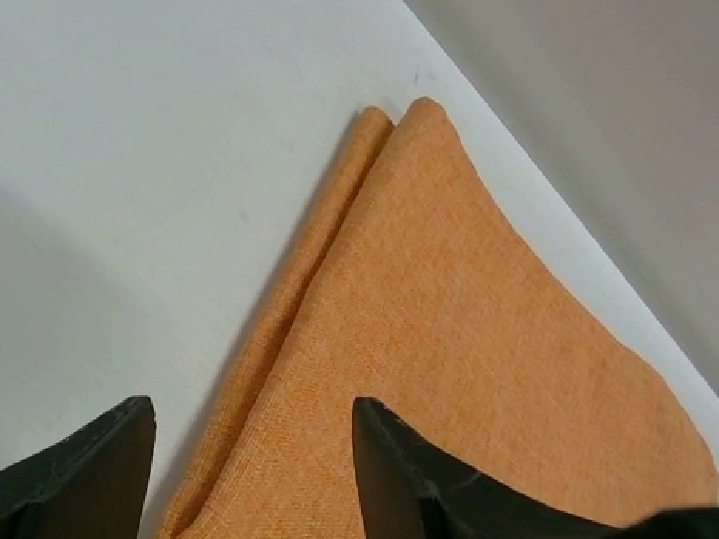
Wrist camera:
(1) Where is the orange woven cloth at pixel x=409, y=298 left-right relative to the gripper fingers, and how far, in m?
Solution: Close to 0.080 meters to the right.
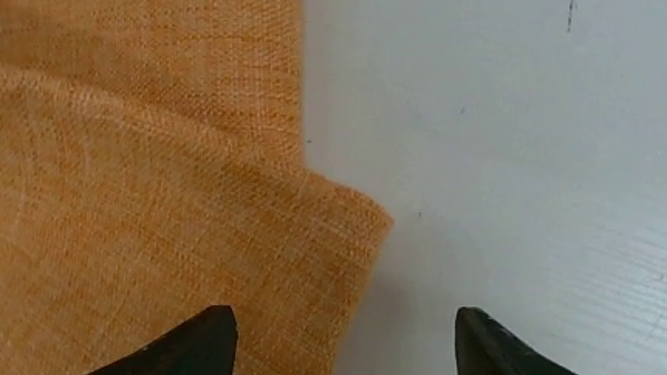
(2) Where is the orange woven cloth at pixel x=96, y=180 left-right relative to the gripper fingers, and how far, in m?
Solution: Close to 0.085 meters to the left.
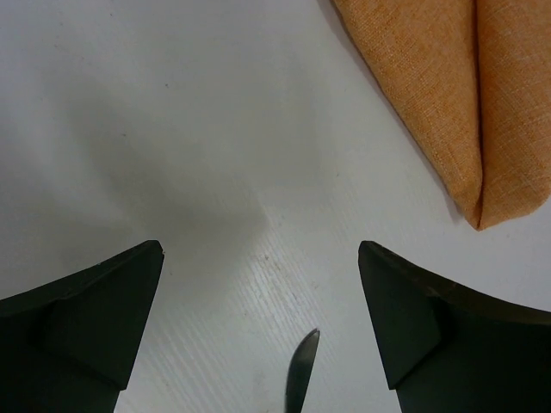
(3) Where is the orange woven cloth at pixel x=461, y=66 left-right relative to the gripper fingers, and how far, in m?
Solution: Close to 0.140 meters to the right.
